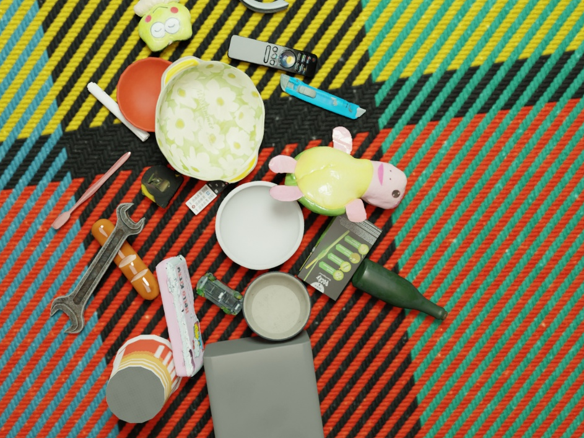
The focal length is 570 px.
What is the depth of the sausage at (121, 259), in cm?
97.5
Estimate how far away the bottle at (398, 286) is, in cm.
98.7
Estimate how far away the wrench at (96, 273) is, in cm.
96.0
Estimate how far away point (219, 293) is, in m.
0.970
